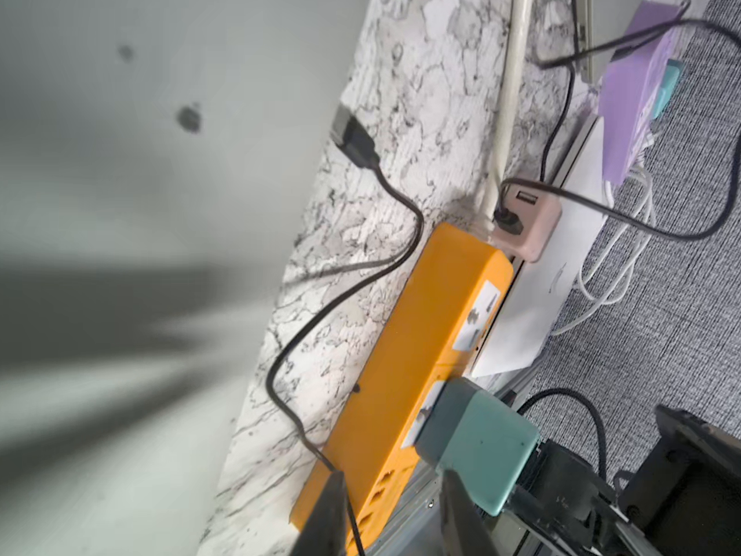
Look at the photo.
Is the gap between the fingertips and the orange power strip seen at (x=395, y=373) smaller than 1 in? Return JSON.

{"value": false}

